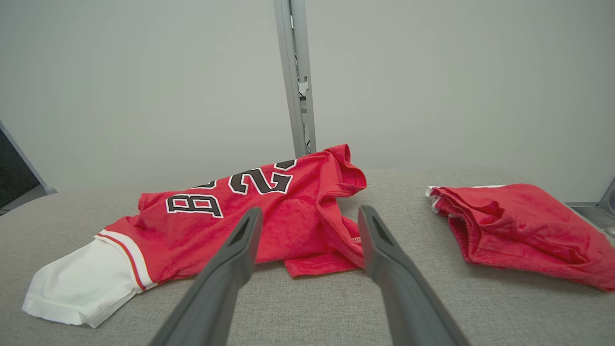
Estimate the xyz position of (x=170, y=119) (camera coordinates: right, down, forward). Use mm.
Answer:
(-407, -219, 709)

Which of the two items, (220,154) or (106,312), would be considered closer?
(106,312)

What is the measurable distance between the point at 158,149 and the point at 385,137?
2.344 feet

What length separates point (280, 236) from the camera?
0.251 metres

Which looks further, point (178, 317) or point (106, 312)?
point (106, 312)

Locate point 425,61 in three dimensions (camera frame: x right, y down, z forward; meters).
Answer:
(0.299, -0.327, 0.585)

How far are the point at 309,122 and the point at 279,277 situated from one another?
1.774ft

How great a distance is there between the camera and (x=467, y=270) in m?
0.232

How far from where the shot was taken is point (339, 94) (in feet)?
2.126

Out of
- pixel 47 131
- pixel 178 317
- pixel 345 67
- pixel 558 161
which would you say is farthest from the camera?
pixel 47 131

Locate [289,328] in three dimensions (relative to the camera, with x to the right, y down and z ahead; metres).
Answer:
(-0.014, 0.115, 0.199)

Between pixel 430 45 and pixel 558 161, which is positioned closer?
pixel 430 45

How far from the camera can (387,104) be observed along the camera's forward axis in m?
0.649

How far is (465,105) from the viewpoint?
631 millimetres

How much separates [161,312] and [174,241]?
73mm

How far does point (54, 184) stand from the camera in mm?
868

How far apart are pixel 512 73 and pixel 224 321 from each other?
0.818 meters

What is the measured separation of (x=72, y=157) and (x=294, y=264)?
0.997 meters

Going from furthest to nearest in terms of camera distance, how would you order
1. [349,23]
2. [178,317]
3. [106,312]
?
1. [349,23]
2. [106,312]
3. [178,317]

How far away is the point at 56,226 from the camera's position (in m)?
0.378

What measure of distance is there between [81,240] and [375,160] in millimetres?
697

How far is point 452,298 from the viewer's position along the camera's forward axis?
20.8 cm

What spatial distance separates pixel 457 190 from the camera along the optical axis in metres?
0.269
